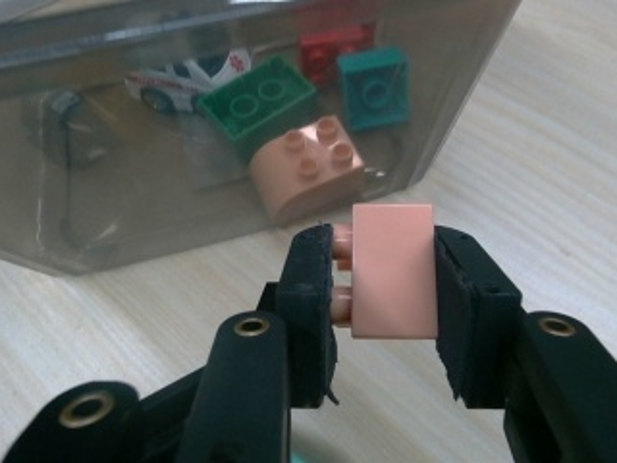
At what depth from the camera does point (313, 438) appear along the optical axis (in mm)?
164

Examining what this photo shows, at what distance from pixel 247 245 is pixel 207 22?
0.430 feet

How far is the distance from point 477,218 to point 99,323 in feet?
0.590

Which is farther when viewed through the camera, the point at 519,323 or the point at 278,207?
the point at 278,207

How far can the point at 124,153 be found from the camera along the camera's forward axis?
12.2cm

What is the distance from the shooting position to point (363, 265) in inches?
3.80

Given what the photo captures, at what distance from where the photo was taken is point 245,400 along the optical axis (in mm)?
55

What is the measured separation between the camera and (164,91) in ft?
0.339

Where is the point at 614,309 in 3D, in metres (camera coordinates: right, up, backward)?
(0.136, -0.035, -0.175)

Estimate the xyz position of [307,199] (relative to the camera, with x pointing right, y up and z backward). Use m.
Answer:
(0.000, 0.014, -0.182)

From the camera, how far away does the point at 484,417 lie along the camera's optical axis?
0.162 meters

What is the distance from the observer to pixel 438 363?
172mm

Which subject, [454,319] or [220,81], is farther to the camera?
[220,81]

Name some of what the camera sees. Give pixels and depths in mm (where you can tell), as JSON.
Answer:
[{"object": "clear plastic bin", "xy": [457, 95]}, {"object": "small pink plastic brick", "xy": [394, 271], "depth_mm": 95}]

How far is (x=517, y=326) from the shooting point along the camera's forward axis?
6.9 cm

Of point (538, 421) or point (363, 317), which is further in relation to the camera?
point (363, 317)

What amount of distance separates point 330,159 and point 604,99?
0.181m

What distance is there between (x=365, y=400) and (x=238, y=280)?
0.076 meters
